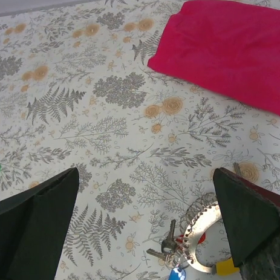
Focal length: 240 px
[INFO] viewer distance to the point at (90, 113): 51.1 centimeters
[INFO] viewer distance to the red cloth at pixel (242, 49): 43.6 centimeters
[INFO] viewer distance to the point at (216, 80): 42.8 centimeters
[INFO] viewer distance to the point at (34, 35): 68.1 centimeters
